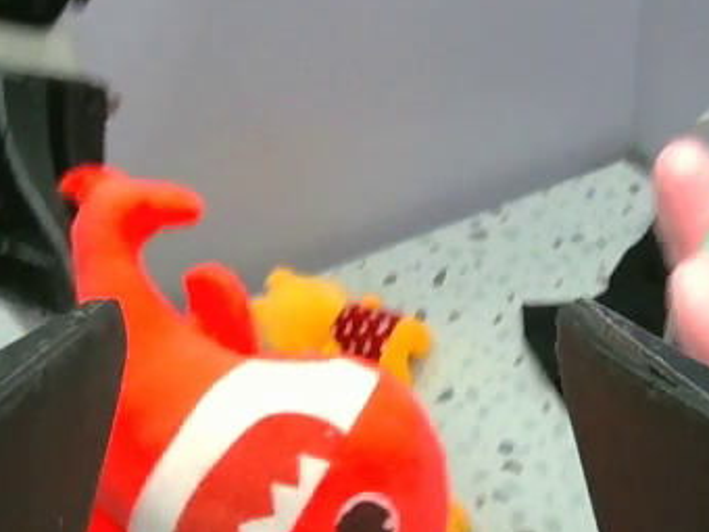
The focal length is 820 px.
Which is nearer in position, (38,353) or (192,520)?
(38,353)

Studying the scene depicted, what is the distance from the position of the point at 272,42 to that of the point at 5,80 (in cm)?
55.1

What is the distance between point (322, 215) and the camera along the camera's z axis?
1.041 meters

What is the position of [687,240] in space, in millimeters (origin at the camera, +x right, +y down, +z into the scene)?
(130, -10, 321)

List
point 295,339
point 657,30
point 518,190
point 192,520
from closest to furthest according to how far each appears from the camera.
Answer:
point 192,520
point 295,339
point 657,30
point 518,190

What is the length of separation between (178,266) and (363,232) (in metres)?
0.245

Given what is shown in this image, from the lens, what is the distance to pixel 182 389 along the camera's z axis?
0.961 ft

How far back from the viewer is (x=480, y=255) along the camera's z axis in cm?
103.6

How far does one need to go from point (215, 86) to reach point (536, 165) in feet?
1.571

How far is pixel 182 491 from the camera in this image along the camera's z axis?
0.882 feet

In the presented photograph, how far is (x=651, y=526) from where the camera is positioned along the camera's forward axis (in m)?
0.100

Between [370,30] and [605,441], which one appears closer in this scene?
[605,441]

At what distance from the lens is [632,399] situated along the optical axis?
10.5 centimetres

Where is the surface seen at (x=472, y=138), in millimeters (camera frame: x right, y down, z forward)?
(152, -166, 1058)

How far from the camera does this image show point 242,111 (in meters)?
0.908

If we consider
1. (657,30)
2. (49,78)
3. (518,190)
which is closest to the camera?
(49,78)

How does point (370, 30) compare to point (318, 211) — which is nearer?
point (370, 30)

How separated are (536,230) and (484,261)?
0.287 ft

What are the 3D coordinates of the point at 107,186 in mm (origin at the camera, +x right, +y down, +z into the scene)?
(-103, -33, 338)

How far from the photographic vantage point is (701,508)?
8.6cm

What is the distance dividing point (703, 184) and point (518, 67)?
73.0 cm

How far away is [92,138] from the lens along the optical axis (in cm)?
37.7
